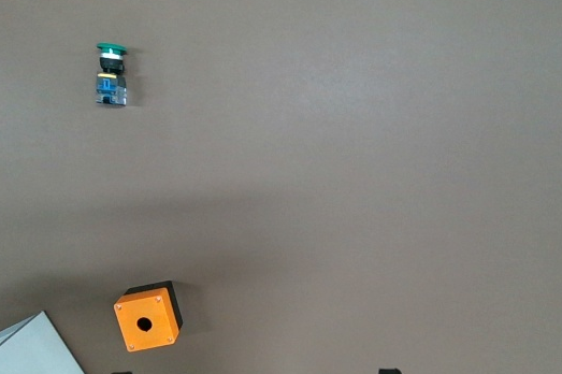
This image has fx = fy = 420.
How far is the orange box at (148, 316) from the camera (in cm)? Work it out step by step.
Actual size ≈ 9.5 cm
Opposite edges: (141, 285), (156, 346)
Size in pixels = √((156 − 141)² + (346 − 285)²) = 63 px
Depth = focal length × actual size / size in pixels = 420 × 9.5 / 63 = 63.3 cm
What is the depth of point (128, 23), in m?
0.573
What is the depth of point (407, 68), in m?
0.595
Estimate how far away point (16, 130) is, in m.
0.600
